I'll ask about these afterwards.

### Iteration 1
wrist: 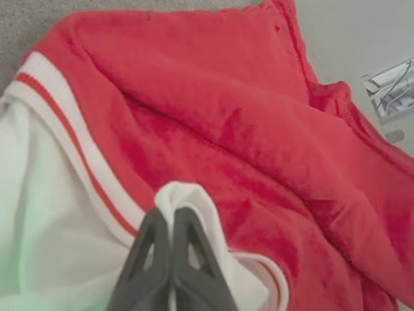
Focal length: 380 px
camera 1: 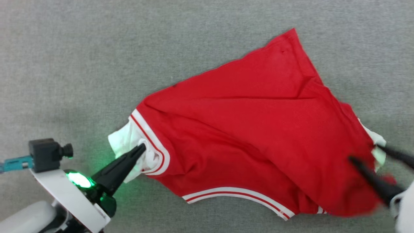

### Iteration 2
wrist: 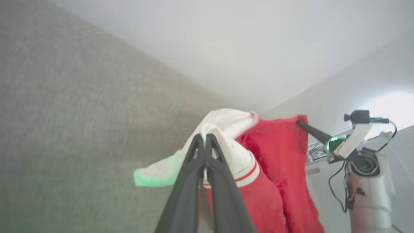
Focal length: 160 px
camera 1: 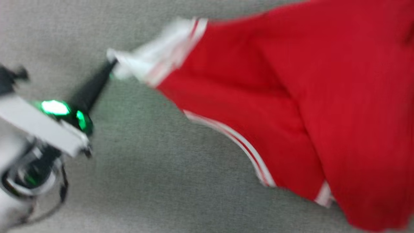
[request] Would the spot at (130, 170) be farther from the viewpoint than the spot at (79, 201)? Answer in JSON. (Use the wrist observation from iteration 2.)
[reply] {"value": true}
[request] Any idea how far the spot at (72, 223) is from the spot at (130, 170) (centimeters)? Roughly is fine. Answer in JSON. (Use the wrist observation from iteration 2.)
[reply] {"value_cm": 5}
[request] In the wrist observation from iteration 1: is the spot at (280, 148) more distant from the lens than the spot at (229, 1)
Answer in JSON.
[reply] {"value": false}
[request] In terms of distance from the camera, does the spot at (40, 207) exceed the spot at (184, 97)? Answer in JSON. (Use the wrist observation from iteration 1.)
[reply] {"value": false}
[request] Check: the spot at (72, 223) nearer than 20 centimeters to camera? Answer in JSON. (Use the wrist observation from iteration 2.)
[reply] {"value": true}
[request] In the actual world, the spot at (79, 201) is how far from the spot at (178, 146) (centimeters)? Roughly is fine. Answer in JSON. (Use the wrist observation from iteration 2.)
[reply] {"value_cm": 10}
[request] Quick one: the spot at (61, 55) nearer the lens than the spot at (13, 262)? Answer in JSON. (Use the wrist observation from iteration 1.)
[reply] {"value": false}
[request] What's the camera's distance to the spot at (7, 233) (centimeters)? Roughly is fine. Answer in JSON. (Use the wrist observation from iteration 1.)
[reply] {"value_cm": 10}
